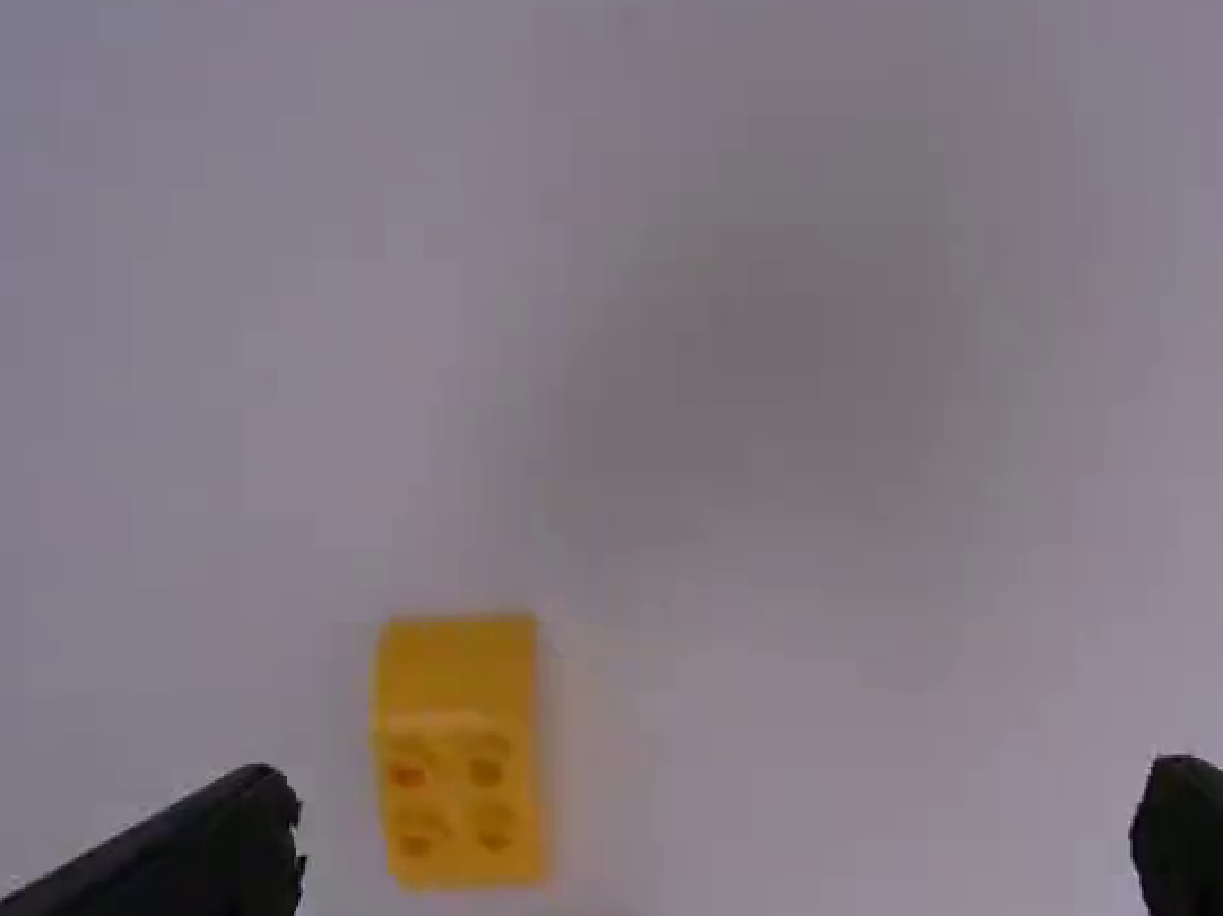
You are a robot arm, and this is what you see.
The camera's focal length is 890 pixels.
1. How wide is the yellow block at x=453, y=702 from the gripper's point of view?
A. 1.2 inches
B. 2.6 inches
A. 1.2 inches
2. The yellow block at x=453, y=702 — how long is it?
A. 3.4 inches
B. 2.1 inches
B. 2.1 inches
